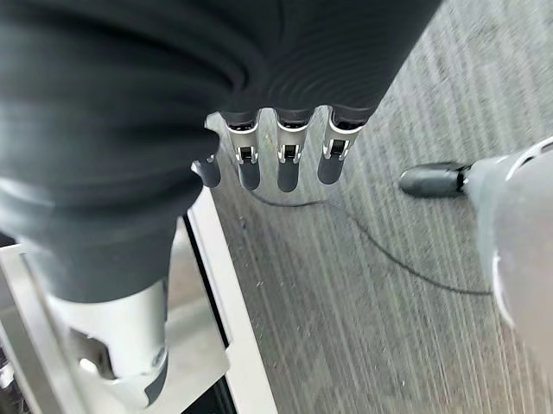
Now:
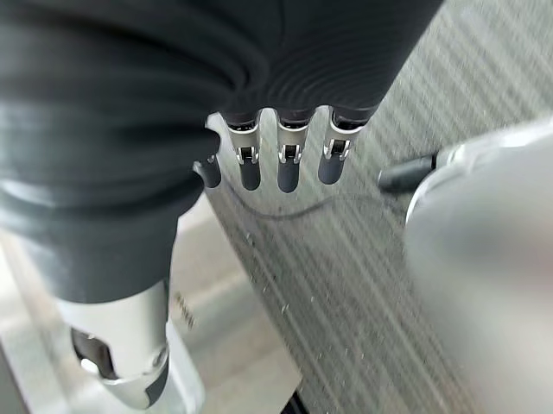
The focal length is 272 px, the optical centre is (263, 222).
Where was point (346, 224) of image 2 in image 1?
[321, 236]
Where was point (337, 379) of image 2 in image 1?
[287, 344]
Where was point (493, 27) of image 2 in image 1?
[506, 97]
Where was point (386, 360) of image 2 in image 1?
[325, 343]
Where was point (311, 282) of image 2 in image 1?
[284, 271]
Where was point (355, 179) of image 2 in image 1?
[338, 201]
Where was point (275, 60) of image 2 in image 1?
on the gripper
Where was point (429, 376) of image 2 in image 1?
[353, 364]
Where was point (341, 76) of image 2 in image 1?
on the gripper
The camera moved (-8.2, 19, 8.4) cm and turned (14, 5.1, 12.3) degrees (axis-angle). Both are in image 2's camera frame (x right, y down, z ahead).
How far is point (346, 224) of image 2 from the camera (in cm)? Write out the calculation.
Match in image 1: (321, 236)
Lens distortion: small
With the camera's turn undone = (321, 236) rotated by (-14, -5.1, -12.3) degrees = (307, 293)
Disparity in y = 293 - 224 = 69 px
Pixels from centre = 293 - 222 = 71 px
Depth = (focal length * move down - pixels from centre * move ahead) / disparity = (272 * 19 - 71 * 8.4) / 69 = (5168 - 596.4) / 69 = 4571.6 / 69 = 66.3 cm
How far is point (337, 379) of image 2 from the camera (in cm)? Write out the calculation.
Match in image 1: (287, 344)
Lens distortion: small
With the camera's turn undone = (287, 344) rotated by (-14, -5.1, -12.3) degrees = (302, 427)
Disparity in y = 427 - 379 = 48 px
Pixels from centre = 427 - 222 = 205 px
Depth = (focal length * move down - pixels from centre * move ahead) / disparity = (272 * 19 - 205 * 8.4) / 48 = (5168 - 1722) / 48 = 3446 / 48 = 71.8 cm
